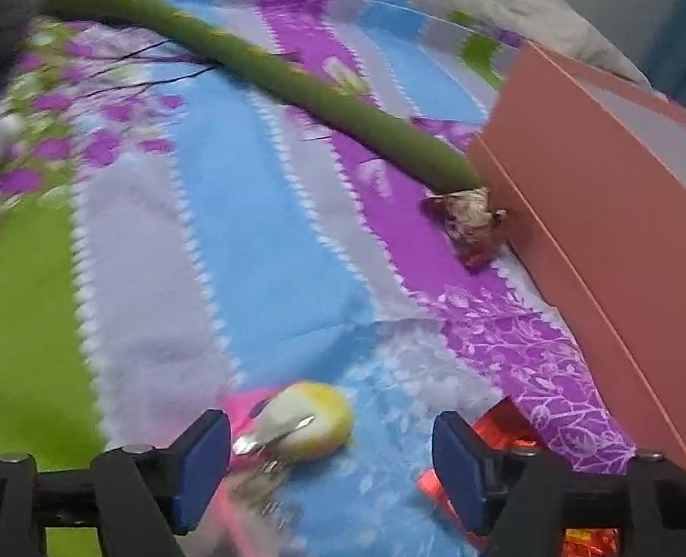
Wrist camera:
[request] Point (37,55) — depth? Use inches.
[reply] 13.6
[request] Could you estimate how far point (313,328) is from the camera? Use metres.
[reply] 0.257
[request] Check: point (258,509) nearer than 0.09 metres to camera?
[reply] no
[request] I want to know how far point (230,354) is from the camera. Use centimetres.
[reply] 23.6
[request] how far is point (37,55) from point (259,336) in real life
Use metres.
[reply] 0.281
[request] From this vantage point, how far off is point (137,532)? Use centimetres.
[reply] 6.9
